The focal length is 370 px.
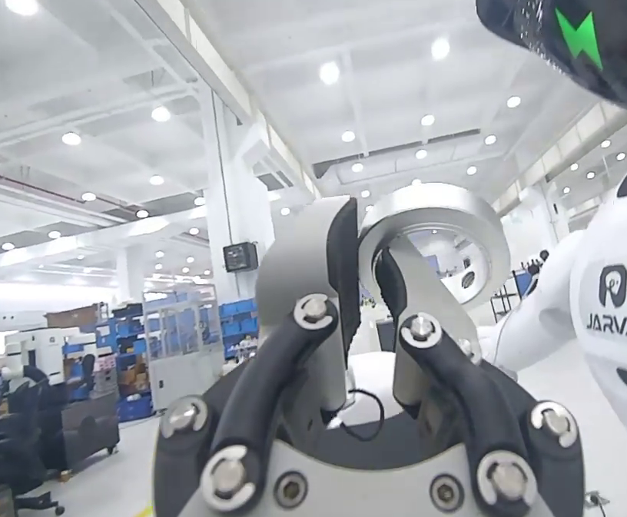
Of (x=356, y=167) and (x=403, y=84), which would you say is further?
(x=356, y=167)

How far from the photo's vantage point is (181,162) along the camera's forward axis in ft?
24.35

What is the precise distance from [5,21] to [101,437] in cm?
550.9

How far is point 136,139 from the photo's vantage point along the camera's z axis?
22.524 ft

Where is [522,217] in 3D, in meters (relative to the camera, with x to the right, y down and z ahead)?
(4.858, -0.934, 7.966)

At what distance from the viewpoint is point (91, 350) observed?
5.05 metres

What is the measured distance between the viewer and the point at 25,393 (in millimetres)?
3650

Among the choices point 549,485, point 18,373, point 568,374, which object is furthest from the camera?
point 18,373

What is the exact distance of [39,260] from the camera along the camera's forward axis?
7.95 meters

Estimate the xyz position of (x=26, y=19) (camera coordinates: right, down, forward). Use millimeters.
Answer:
(-3889, -3203, 5010)

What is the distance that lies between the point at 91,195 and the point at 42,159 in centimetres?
112.6

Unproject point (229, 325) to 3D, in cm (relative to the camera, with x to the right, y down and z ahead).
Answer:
(-155.1, 124.0, 723.0)

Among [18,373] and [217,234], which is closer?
[18,373]

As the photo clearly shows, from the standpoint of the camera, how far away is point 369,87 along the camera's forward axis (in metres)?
6.57

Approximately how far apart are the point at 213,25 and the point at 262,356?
6.66 metres

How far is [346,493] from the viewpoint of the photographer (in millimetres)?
61

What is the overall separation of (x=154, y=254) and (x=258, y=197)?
3036mm

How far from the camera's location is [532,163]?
26.094 feet

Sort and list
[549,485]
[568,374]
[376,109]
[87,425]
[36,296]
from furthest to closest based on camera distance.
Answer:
[36,296] > [376,109] > [87,425] > [568,374] > [549,485]

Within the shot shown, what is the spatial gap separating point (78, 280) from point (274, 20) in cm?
637.3

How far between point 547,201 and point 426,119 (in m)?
3.39

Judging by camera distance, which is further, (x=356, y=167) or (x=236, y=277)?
(x=356, y=167)

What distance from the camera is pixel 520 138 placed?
780.8cm
